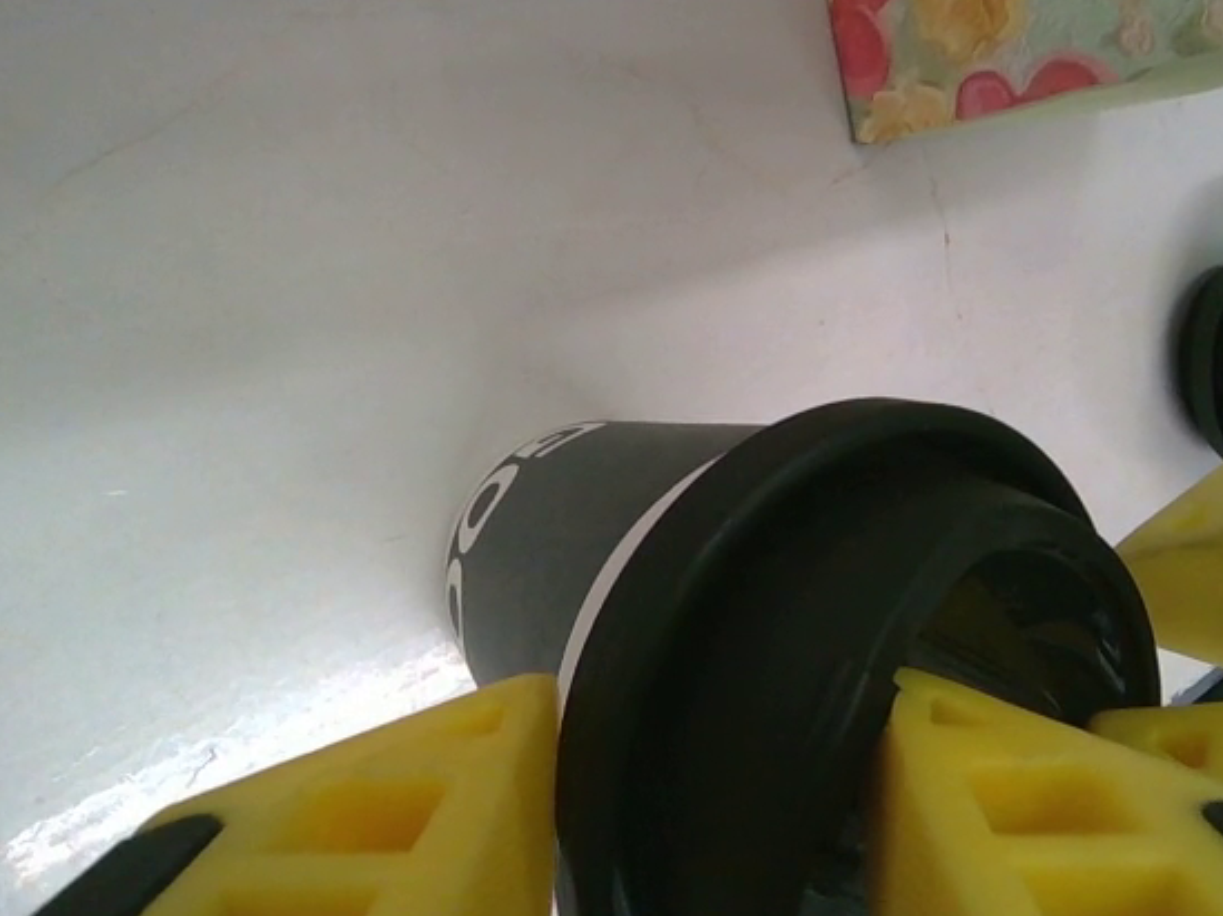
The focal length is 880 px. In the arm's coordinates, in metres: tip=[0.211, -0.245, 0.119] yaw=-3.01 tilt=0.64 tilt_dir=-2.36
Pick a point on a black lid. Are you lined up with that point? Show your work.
Black lid: at (869, 596)
Where the gripper would land if it went straight down: (706, 719)
Offset right in the image ≈ 0.010 m
Offset up in the image ≈ 0.016 m
Image right, in the arm's axes = (cos(yaw), sin(yaw)) = (cos(-3.01), sin(-3.01)) = (-0.991, -0.131)
Image up, in the arm's axes = (-sin(yaw), cos(yaw)) = (0.131, -0.991)
Move = offset right × image right + offset up × image up = 0.010 × (-0.991, -0.131) + 0.016 × (0.131, -0.991) = (-0.008, -0.017) m
New position = tip + move = (0.211, -0.245) + (-0.008, -0.017) = (0.203, -0.262) m
Length of the move = √((-0.008)² + (-0.017)²) = 0.019 m
Lined up (within 0.02 m)? 0.019 < 0.02, so yes
